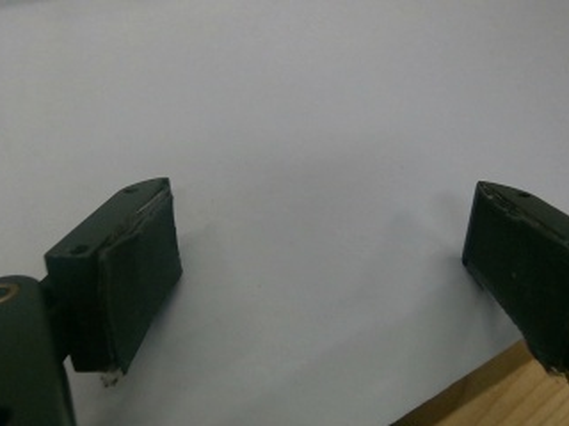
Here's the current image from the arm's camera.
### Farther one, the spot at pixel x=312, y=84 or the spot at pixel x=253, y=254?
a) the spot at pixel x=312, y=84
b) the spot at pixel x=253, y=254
a

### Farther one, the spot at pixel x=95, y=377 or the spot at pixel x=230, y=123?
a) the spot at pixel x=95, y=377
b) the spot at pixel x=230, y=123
b

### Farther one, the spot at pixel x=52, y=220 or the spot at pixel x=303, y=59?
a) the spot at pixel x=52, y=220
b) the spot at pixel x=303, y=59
b

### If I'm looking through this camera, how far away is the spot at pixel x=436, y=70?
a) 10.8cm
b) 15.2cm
b

